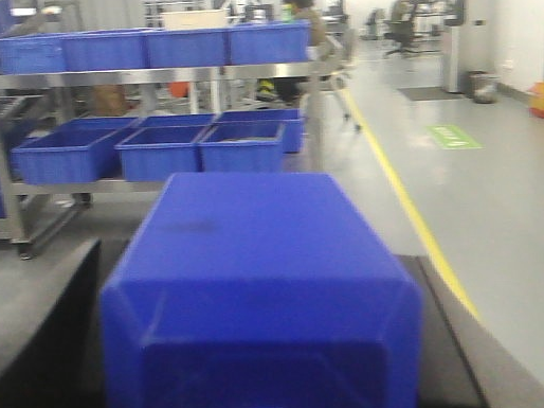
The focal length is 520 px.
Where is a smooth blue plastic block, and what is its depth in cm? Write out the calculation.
Location: (257, 301)
Endpoints: (101, 310), (420, 310)
Size in the image = 420 - 101 = 319 px
Physical size ≈ 4.2 cm
Depth = focal length · physical size / size in the image = 520 · 4.2 / 319 = 6.8 cm
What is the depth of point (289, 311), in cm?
6.8
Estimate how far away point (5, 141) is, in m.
2.352
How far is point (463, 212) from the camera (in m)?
2.722
